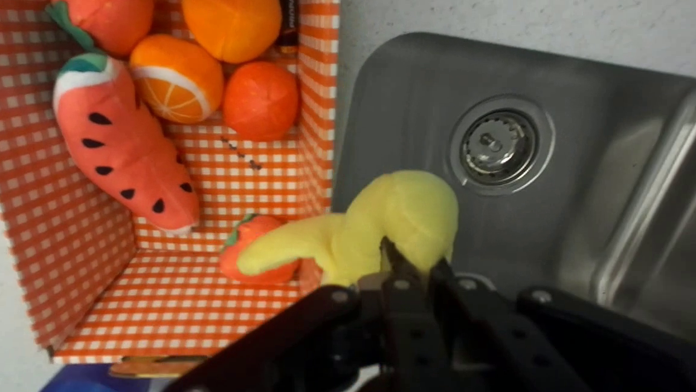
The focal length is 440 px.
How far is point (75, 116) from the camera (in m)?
0.242
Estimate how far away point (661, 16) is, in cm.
29.4
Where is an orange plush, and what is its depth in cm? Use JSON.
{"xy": [233, 18], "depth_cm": 24.5}
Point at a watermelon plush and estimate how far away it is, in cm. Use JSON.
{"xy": [125, 155], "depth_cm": 26.8}
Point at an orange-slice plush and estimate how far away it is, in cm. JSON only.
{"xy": [176, 71], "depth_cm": 25.5}
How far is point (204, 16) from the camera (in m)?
0.244
